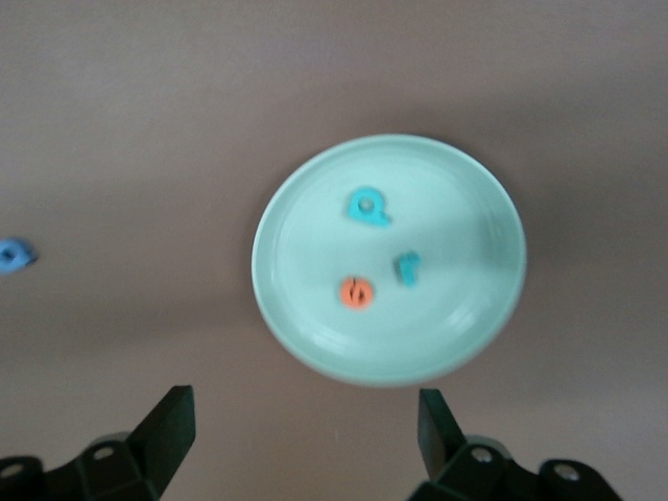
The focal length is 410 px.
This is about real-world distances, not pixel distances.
[INFO] the spot at <397, 28>–the spot at <478, 286> distance: 19.3 cm
[INFO] the spot at <273, 251>–the spot at <455, 273> distance: 14.2 cm
[INFO] the spot at <78, 134>–the spot at <429, 381> distance: 34.5 cm
[INFO] farther target (the spot at <429, 381>, the spot at <273, 251>): the spot at <429, 381>
